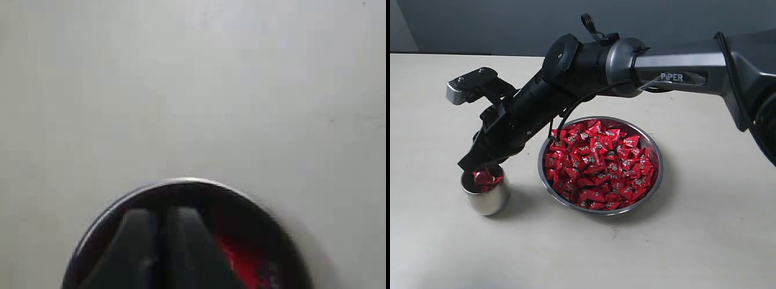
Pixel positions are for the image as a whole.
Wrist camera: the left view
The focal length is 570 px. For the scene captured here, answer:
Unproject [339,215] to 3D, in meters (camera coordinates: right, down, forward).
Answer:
(0.054, 0.026, 0.216)

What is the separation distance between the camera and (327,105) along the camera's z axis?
22.8 cm

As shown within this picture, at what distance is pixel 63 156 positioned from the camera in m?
0.257

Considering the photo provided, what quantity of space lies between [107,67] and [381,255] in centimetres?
14.0

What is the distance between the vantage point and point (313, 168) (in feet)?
0.732

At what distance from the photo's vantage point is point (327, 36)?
23.5 cm

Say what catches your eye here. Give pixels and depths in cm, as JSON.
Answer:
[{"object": "cup", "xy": [179, 184], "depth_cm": 15.6}]

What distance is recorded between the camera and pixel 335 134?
0.734 ft

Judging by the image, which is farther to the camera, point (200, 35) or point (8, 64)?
point (8, 64)

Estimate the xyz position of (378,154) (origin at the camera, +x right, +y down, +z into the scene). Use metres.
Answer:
(0.069, 0.003, 0.218)

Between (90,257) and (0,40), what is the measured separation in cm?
16.8

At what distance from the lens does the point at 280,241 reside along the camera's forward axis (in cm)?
15.0

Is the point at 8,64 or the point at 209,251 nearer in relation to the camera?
the point at 209,251

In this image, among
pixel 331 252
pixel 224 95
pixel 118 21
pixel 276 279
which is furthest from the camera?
pixel 118 21

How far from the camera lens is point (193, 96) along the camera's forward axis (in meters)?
0.245

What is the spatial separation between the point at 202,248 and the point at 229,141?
139mm

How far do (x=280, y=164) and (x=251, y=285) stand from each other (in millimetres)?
78

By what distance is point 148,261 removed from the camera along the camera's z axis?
9.4cm
